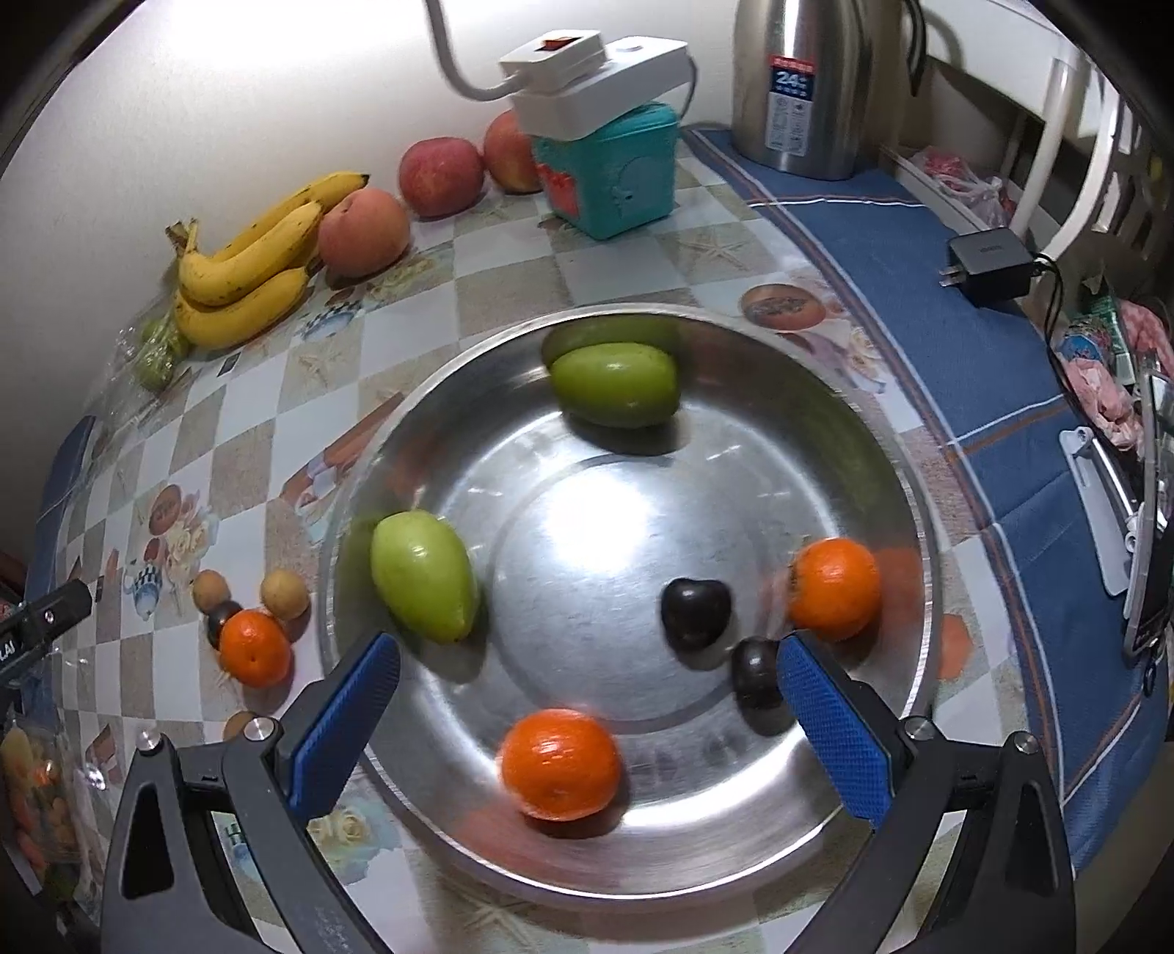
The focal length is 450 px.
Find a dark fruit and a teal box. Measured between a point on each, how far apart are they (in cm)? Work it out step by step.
Dark fruit: pixel (695, 607), depth: about 14.4 cm
Teal box: pixel (609, 180), depth: about 21.5 cm
Gap in the image plane: about 22.6 cm
Depth gap = 21.5 - 14.4 = 7.1 cm
Straight-line distance = sqrt(gap in the image plane^2 + depth gap^2) = sqrt(22.6^2 + 7.1^2) = 23.7 cm
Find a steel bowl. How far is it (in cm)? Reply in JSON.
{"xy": [572, 518], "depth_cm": 18.5}
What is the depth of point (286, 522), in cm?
20.4
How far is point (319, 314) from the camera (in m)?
0.270
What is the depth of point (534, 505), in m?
0.189
